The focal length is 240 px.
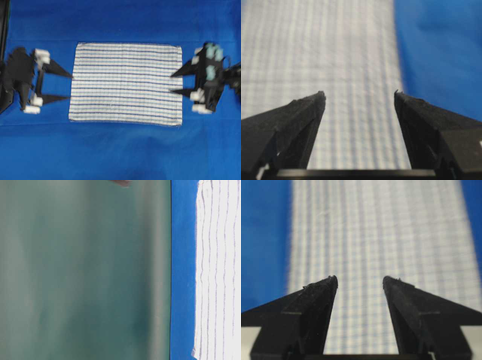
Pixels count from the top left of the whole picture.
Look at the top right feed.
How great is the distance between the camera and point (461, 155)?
0.09 meters

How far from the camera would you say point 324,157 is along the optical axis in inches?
12.20

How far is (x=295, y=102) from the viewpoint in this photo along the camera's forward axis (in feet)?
0.43

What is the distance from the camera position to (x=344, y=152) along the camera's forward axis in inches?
12.33

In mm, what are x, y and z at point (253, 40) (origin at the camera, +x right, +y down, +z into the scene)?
(-176, -81, 406)

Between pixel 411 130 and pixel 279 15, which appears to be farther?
pixel 279 15

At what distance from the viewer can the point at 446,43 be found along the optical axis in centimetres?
41.1

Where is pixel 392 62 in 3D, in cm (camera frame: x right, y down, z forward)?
(5.7, -4.3, 39.1)

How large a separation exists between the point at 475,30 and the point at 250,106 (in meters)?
0.40

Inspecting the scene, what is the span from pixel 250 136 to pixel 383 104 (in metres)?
0.27

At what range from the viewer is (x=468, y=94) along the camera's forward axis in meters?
0.36

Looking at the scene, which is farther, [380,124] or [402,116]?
[380,124]

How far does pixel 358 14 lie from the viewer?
1.452ft

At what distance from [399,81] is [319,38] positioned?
6.12 inches

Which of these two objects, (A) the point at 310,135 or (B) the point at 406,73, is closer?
(A) the point at 310,135

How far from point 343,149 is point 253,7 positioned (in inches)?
12.47

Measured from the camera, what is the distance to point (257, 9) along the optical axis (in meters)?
0.44

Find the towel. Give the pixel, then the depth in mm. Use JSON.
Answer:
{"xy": [334, 56], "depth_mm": 395}
